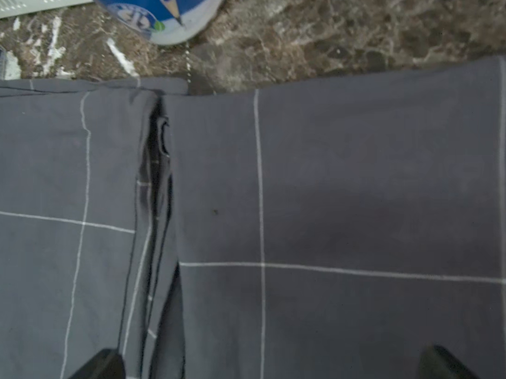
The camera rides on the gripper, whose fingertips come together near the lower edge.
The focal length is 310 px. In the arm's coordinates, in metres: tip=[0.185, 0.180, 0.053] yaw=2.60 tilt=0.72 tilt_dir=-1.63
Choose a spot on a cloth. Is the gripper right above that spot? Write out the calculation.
Cloth: at (479, 207)
Where the gripper would land: (302, 336)
Offset right in the image ≈ 0.068 m
Offset up in the image ≈ 0.048 m
Image right, in the arm's axes = (cos(yaw), sin(yaw)) = (cos(2.60), sin(2.60)) = (-0.857, 0.516)
Image up, in the arm's axes = (-sin(yaw), cos(yaw)) = (-0.516, -0.857)
Move = offset right · image right + offset up · image up = 0.068 · (-0.857, 0.516) + 0.048 · (-0.516, -0.857) = (-0.083, -0.006) m
Goal = tip + move = (0.185, 0.180) + (-0.083, -0.006) = (0.102, 0.174) m
Distance to move = √((-0.083)² + (-0.006)²) = 0.083 m
Lined up (within 0.02 m)? 0.083 ≥ 0.02, so no
